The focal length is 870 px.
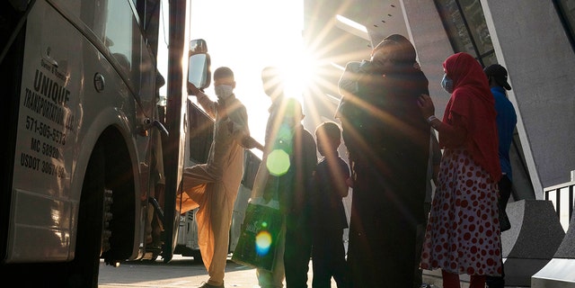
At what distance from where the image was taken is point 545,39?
16.0 m

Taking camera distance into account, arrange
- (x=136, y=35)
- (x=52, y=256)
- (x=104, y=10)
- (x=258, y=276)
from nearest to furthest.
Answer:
(x=52, y=256)
(x=104, y=10)
(x=136, y=35)
(x=258, y=276)

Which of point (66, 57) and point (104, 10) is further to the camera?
point (104, 10)

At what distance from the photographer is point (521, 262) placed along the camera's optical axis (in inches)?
336

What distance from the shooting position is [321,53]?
4675cm

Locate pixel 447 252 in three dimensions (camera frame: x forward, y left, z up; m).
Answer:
(5.02, -0.93, -0.63)

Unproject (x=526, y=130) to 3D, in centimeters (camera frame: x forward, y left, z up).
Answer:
(1712, -471, 27)

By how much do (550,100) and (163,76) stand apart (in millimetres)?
12383

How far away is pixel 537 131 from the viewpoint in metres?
16.9

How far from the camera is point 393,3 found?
97.1 ft

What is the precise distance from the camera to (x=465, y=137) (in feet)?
16.7

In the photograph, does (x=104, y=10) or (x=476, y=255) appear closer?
(x=104, y=10)

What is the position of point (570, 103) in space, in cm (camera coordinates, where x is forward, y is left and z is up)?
(1594, -519, 73)

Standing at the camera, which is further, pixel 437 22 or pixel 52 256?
pixel 437 22

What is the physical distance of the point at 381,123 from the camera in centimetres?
479

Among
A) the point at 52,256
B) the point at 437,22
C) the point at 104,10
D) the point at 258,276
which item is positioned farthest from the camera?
the point at 437,22

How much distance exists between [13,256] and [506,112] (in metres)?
4.26

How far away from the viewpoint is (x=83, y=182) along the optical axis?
359 cm

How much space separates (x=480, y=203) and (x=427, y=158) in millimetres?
462

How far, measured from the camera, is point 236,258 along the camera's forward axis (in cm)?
653

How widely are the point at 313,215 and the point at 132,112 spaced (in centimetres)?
256

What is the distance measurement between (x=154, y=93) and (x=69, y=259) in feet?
6.87

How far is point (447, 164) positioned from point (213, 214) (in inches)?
111
